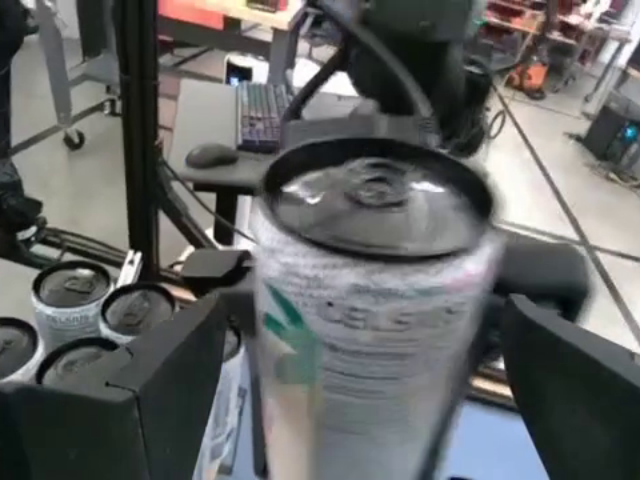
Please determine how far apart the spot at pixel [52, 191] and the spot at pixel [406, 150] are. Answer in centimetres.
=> ~257.4 centimetres
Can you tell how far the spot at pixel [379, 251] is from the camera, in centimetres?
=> ~8.5 centimetres
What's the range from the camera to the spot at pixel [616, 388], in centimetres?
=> ~6.7 centimetres
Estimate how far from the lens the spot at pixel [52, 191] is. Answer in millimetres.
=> ~2255 millimetres
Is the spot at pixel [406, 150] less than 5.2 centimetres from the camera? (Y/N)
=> N
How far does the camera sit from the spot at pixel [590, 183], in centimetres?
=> ~421.9 centimetres
